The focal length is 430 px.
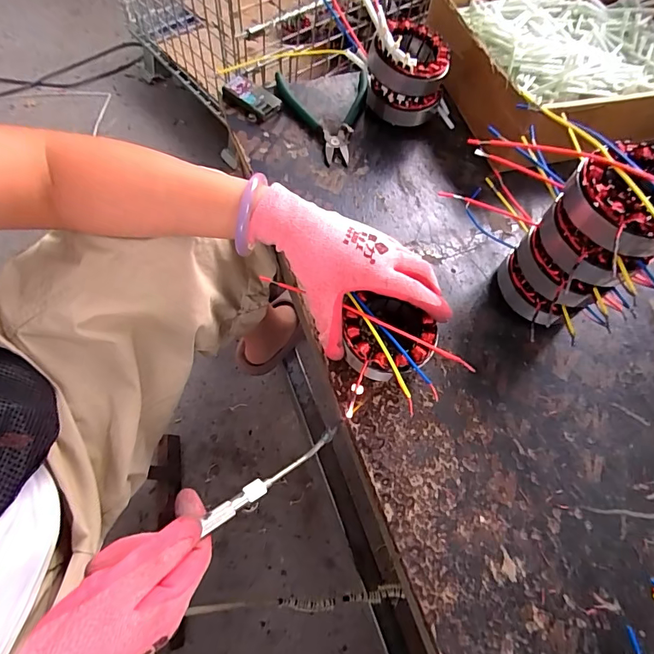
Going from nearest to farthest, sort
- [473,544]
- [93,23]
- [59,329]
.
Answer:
[473,544] < [59,329] < [93,23]

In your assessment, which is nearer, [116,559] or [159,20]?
[116,559]

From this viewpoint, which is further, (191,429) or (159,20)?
(159,20)

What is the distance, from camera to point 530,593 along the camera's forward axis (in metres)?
0.331

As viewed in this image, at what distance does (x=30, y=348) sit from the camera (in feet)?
1.269

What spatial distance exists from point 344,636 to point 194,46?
53.12 inches

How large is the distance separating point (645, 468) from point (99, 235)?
0.528 m

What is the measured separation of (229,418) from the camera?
0.921 meters

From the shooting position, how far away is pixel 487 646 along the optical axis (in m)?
0.314

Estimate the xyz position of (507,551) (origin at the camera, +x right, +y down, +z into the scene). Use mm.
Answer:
(144, 179, 342)

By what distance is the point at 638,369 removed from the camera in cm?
42.5

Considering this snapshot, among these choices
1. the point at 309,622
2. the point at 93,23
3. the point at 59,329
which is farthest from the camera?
the point at 93,23

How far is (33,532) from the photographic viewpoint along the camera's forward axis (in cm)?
35.3

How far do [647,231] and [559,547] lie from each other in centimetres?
25.2

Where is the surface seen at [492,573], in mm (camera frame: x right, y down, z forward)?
(129, 192, 334)

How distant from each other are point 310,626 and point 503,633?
22.38 inches

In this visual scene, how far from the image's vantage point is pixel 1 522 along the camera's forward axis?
0.321 m

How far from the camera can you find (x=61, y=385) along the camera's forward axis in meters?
0.400

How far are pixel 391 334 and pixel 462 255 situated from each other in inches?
6.08

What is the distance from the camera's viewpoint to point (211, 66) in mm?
1058

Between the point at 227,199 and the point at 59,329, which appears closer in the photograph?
the point at 227,199

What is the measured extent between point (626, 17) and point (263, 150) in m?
0.513

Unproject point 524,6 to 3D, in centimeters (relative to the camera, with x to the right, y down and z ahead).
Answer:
(23.8, -38.8, 51.9)
